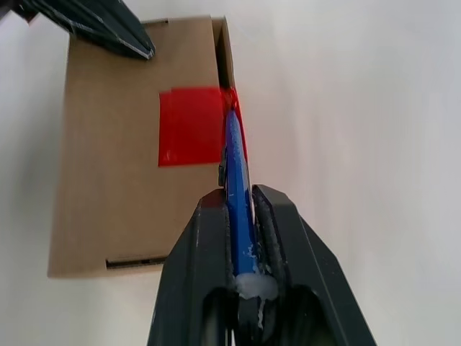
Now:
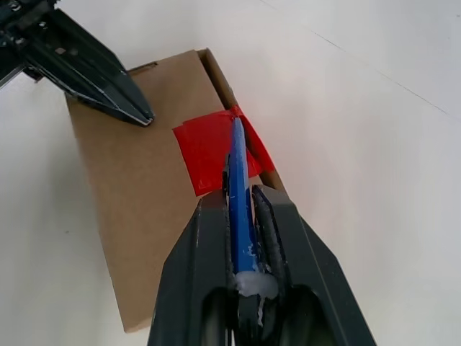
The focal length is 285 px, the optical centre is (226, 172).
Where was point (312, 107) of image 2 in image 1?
[308, 49]
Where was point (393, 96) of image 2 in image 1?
[388, 34]
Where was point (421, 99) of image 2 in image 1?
[416, 34]
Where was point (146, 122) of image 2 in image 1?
[147, 54]
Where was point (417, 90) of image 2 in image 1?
[411, 26]
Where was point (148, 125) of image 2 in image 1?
[148, 59]
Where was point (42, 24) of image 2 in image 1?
out of view
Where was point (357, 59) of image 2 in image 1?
out of view
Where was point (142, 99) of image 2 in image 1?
[141, 33]
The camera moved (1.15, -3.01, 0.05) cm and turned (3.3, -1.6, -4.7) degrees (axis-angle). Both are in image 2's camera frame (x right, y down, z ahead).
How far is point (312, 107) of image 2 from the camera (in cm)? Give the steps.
Same point in image 1: (308, 49)
Lens distortion: small
Corrected for the turn = (308, 49) rotated by (-3.3, 1.6, 4.7) degrees = (324, 74)
Shift in y = 74 − 107 = -33 px
Pixels from centre = 74 − 172 = -98 px
Depth = (focal length × move down − pixels from centre × move ahead) ÷ shift = (285 × (-3.01) − (-98) × 0.05) ÷ (-33) = (-857.85 − (-4.9)) ÷ (-33) = -852.95 ÷ (-33) = 25.8 cm
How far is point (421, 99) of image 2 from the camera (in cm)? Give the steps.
Same point in image 1: (416, 34)
Lens distortion: small
Corrected for the turn = (416, 34) rotated by (-3.3, 1.6, 4.7) degrees = (433, 67)
Shift in y = 67 − 99 = -32 px
Pixels from centre = 67 − 172 = -105 px
Depth = (focal length × move down − pixels from centre × move ahead) ÷ shift = (285 × (-3.01) − (-105) × 0.05) ÷ (-32) = (-857.85 − (-5.25)) ÷ (-32) = -852.6 ÷ (-32) = 26.6 cm
